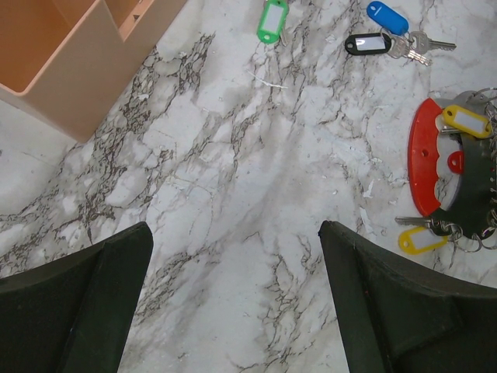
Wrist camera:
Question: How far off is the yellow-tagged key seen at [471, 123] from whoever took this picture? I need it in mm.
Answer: 297 millimeters

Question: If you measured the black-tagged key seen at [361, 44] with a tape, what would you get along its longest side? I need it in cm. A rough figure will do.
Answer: 5 centimeters

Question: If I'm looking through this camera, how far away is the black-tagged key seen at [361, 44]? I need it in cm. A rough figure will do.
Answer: 30 centimeters

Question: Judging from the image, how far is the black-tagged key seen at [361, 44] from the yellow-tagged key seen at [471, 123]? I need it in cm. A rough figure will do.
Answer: 13 centimeters

